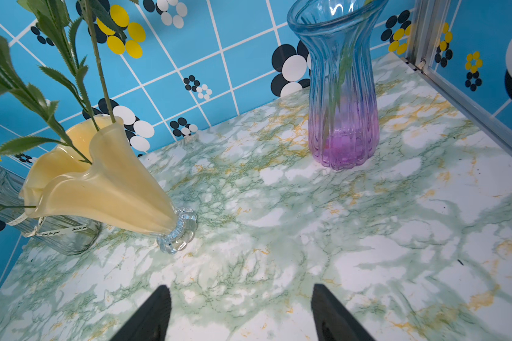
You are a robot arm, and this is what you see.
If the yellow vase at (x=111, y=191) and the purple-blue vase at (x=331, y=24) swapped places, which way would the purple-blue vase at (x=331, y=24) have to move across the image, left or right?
Left.

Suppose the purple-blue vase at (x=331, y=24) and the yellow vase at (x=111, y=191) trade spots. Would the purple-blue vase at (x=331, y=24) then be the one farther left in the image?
Yes.

